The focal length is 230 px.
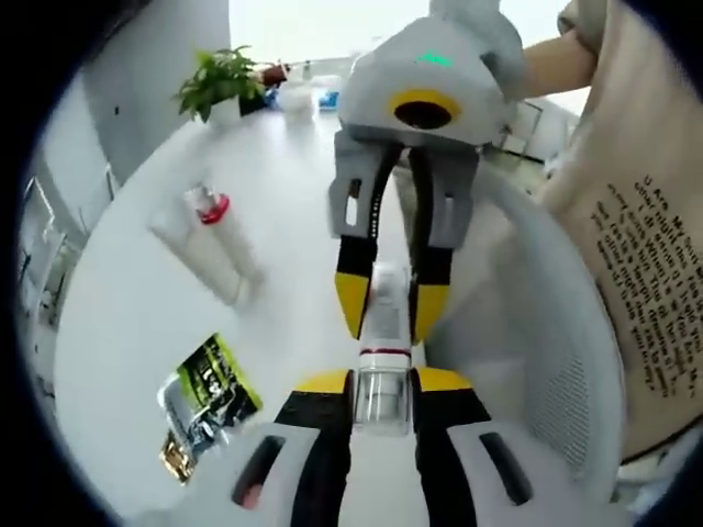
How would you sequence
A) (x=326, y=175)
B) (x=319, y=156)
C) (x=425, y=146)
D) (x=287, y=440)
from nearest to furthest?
(x=287, y=440), (x=425, y=146), (x=326, y=175), (x=319, y=156)

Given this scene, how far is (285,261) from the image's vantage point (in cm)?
32.2

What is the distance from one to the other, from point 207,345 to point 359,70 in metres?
0.333

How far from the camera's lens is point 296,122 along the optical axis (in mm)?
611

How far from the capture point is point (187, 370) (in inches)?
8.46

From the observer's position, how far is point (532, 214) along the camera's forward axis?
0.193 meters

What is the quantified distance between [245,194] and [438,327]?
1.422 feet

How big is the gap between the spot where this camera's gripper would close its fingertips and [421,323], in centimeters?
4.2

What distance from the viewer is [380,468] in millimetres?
182

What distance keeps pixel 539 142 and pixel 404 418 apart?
9.303ft

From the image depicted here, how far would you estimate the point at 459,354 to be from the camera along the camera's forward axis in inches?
9.83

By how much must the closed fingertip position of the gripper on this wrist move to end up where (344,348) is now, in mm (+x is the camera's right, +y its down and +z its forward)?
(-33, 41, 135)

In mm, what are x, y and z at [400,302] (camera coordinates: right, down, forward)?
(16, 20, 145)

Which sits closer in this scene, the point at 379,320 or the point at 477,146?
the point at 477,146

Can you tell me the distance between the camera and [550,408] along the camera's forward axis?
5.23 inches

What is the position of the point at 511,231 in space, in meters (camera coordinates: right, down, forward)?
(0.145, -0.041, 0.214)

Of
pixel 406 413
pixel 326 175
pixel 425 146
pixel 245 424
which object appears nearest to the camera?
pixel 406 413

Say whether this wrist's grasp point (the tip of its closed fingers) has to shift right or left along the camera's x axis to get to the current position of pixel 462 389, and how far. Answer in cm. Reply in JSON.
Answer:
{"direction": "right", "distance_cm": 3.8}

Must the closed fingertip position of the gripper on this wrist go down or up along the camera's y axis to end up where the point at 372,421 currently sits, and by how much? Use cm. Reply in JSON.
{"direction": "down", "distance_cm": 2.0}

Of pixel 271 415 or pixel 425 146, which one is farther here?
pixel 271 415

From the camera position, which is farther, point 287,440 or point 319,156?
point 319,156

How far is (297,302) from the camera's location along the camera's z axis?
28.8 cm

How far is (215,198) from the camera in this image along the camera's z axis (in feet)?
0.648

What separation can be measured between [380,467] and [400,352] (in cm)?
18.0

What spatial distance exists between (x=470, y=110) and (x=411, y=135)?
4.1 centimetres

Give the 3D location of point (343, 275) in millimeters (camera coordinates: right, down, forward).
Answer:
(-19, 3, 138)

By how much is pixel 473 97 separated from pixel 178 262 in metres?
0.467
